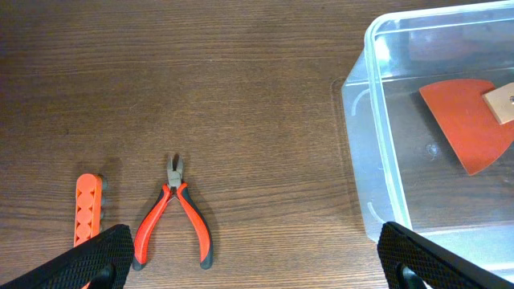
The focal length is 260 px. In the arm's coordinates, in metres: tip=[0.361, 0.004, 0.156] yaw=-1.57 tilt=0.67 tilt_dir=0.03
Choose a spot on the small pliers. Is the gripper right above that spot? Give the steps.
Small pliers: at (177, 187)
Spot straight below the gripper: (261, 215)
Offset right in the image ≈ -0.082 m
Offset up in the image ≈ 0.026 m
Image right, in the arm's axes = (cos(yaw), sin(yaw)) = (cos(-1.57), sin(-1.57)) = (0.001, -1.000)
Image up, in the arm's axes = (-sin(yaw), cos(yaw)) = (1.000, 0.001)
Move = offset right × image right + offset up × image up = -0.082 × (0.001, -1.000) + 0.026 × (1.000, 0.001) = (0.026, 0.082) m
Target = tip + move = (0.361, 0.004) + (0.026, 0.082) = (0.387, 0.086) m
Length of the move = √(0.026² + 0.082²) = 0.086 m
Lined up (within 0.02 m)? 0.086 ≥ 0.02, so no
